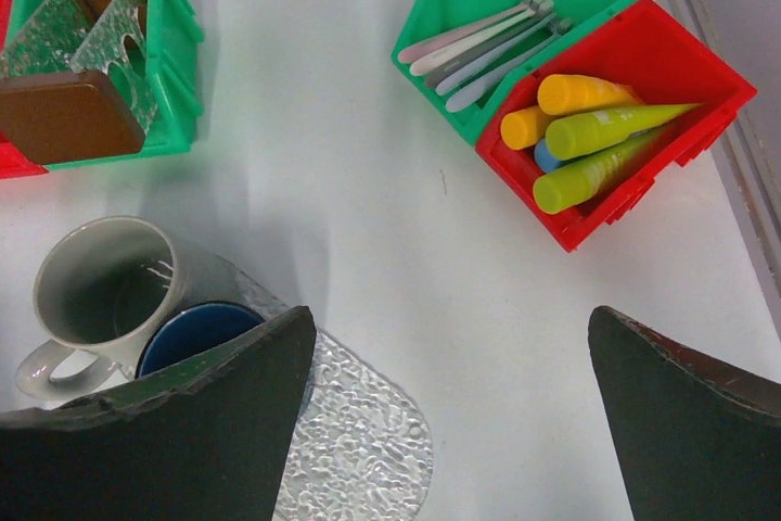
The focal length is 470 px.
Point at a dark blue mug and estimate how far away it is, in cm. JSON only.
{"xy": [212, 322], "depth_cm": 30.5}
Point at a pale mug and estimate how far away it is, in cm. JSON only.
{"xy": [123, 274], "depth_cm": 36.1}
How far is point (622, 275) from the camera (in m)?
0.381
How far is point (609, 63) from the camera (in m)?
0.391
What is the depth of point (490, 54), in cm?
40.2
